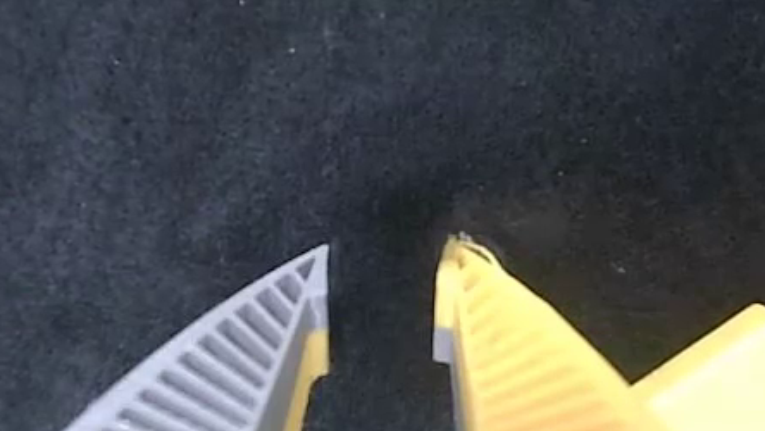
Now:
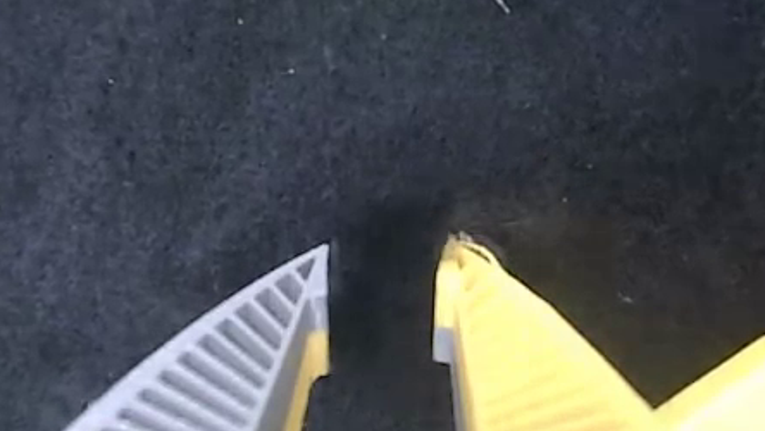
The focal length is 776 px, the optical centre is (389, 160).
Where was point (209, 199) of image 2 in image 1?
[213, 176]
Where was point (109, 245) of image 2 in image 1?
[118, 221]
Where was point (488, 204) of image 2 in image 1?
[485, 179]
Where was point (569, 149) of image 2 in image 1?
[564, 124]
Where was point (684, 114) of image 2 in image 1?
[677, 89]
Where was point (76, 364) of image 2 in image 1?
[89, 336]
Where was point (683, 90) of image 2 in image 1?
[676, 66]
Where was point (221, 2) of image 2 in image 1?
out of view
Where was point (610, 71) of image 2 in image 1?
[605, 48]
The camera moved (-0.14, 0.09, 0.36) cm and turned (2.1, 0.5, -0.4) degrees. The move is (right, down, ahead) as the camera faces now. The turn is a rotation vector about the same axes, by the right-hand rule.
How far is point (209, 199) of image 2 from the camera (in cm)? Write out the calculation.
Same point in image 1: (213, 176)
Lens distortion: small
With the camera's turn undone = (213, 176) rotated by (-2.1, -0.5, 0.4) degrees = (205, 203)
Parallax in x = 205 - 209 = -4 px, too small to triangulate
Depth: about 14.2 cm
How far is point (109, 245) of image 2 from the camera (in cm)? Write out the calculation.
Same point in image 1: (118, 221)
Lens distortion: small
With the camera's turn undone = (118, 221) rotated by (-2.1, -0.5, 0.4) degrees = (109, 248)
Parallax in y = 248 - 245 = 3 px, too small to triangulate
Depth: about 14.4 cm
